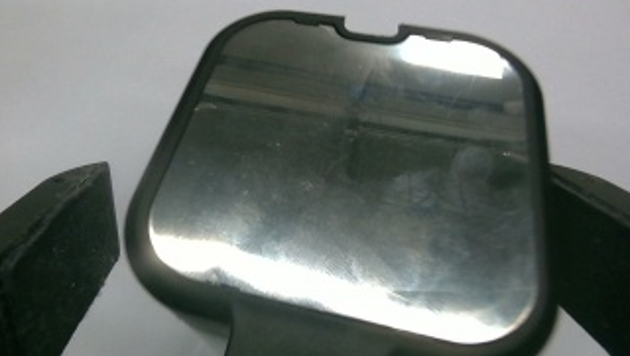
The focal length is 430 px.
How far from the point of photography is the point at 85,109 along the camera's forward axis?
7.67 inches

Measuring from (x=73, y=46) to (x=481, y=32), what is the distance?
21.5 centimetres

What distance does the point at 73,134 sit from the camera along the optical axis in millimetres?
187

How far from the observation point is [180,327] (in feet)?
0.479

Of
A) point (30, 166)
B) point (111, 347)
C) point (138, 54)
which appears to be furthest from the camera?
point (138, 54)

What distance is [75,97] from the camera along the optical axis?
0.650 ft

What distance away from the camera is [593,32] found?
8.77 inches

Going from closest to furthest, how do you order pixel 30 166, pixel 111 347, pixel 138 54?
pixel 111 347 → pixel 30 166 → pixel 138 54

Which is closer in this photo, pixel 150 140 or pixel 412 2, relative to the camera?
pixel 150 140

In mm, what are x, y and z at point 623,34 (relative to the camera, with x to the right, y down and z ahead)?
(153, -72, 222)

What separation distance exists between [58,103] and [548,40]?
0.803ft

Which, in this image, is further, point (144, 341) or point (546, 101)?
point (546, 101)

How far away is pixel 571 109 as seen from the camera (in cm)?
19.7

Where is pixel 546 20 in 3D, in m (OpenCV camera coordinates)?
(0.120, -0.082, 0.228)

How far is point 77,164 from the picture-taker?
17.9 centimetres

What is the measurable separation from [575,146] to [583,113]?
0.067 ft

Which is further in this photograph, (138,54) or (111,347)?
(138,54)

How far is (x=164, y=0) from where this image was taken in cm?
23.8

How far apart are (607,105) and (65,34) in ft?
0.892

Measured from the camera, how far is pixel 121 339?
0.143 m

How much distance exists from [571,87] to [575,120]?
2.0 cm

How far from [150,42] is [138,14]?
0.027 m

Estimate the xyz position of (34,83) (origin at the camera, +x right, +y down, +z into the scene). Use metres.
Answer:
(-0.142, -0.048, 0.202)
